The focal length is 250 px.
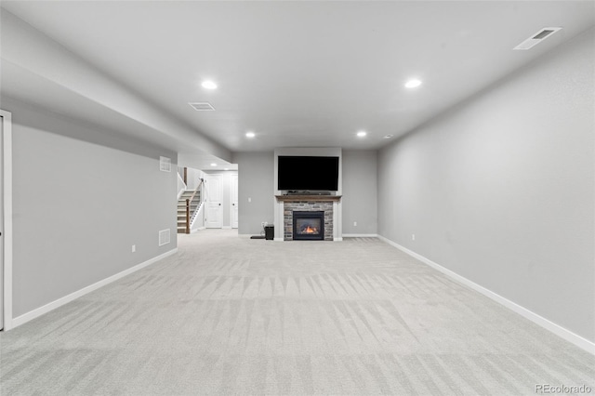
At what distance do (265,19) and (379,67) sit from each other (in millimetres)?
1326

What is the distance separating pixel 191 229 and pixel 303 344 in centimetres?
817

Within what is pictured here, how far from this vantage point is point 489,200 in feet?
10.4

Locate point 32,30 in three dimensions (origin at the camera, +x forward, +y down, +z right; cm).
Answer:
(200, -134, -211)

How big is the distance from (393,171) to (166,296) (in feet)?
18.5

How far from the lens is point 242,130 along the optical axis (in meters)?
5.24

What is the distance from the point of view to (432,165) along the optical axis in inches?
179

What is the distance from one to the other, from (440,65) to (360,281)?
2.93m

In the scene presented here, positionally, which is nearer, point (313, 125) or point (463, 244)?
point (463, 244)

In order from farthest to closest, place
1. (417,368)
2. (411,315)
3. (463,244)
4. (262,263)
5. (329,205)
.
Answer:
(329,205) → (262,263) → (463,244) → (411,315) → (417,368)

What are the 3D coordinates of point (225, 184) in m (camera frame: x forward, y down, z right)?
(10.26, -0.55, -2.94)

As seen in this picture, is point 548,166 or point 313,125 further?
point 313,125

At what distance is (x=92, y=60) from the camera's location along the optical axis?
250 cm

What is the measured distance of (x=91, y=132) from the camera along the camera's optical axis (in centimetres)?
349

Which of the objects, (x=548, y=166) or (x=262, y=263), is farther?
(x=262, y=263)

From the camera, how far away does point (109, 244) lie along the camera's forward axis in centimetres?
379

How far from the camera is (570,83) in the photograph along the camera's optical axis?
87.7 inches

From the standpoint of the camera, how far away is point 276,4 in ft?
5.79

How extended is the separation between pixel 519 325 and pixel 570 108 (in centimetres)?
208

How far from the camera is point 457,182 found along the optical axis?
3809 millimetres

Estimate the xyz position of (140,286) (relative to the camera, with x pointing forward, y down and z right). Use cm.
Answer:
(358, 126, -223)

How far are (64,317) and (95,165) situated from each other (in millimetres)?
1966

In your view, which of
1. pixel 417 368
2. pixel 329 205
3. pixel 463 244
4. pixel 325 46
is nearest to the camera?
pixel 417 368
